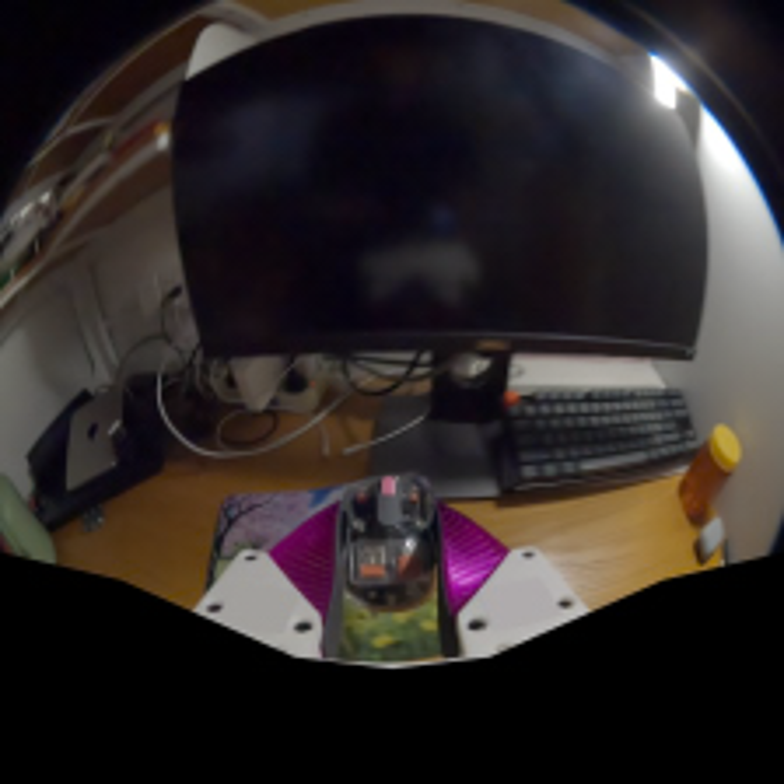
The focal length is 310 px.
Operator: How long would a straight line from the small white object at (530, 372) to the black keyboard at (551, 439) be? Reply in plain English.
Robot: My estimate is 14.4 cm.
